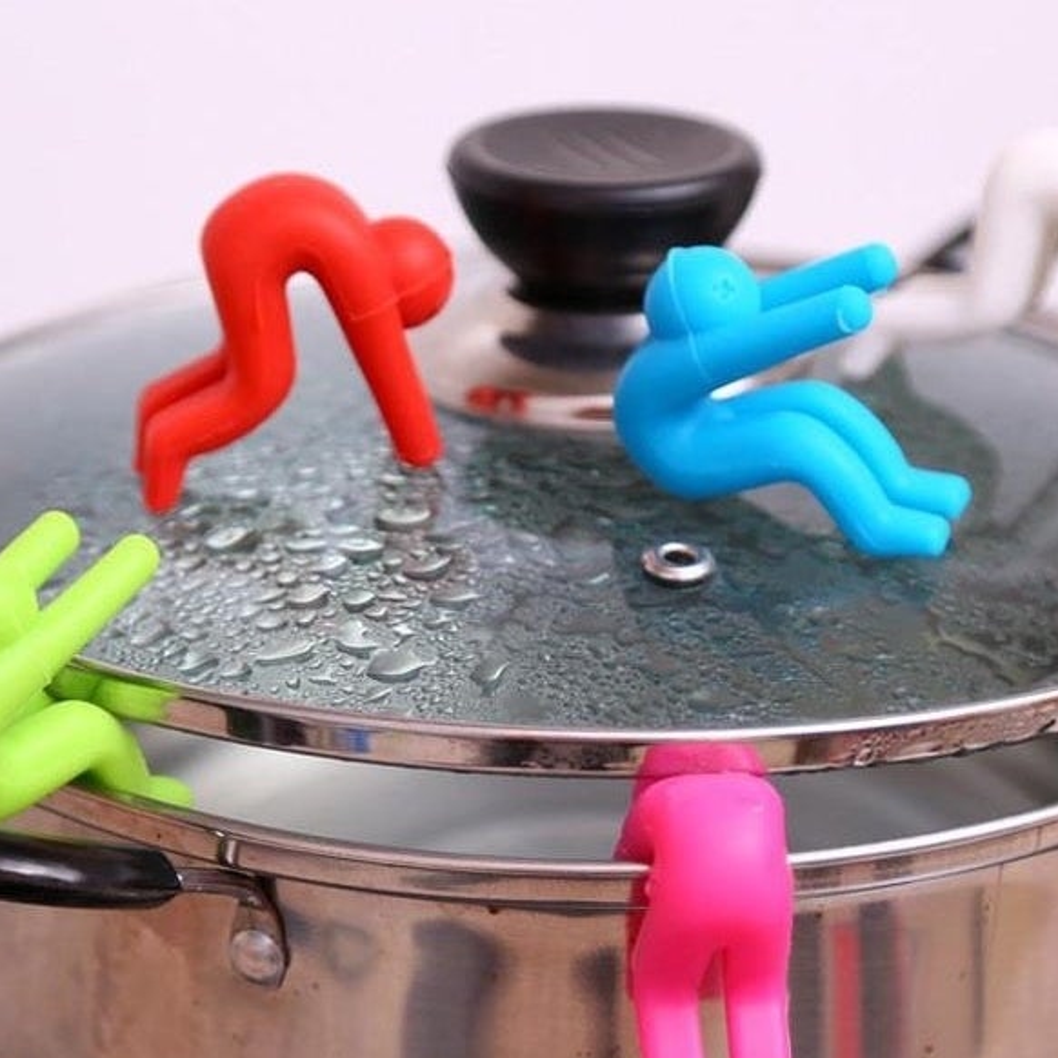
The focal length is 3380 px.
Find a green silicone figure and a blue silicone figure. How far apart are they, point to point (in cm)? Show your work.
Green silicone figure: at (6, 680), depth ~ 49.9 cm
Blue silicone figure: at (775, 417), depth ~ 55.1 cm
Gap across the image ~ 12.5 cm
Depth gap = 55.1 - 49.9 = 5.2 cm
Straight-line distance = sqrt(gap across the image**2 + depth gap**2) = sqrt(12.5**2 + 5.2**2) = 13.5 cm
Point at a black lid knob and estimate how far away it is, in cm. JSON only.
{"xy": [598, 195], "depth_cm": 58.7}
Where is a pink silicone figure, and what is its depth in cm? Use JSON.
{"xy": [708, 926], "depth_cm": 48.1}
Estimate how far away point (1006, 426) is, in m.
0.610
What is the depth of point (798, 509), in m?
0.571
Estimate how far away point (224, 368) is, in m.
0.577
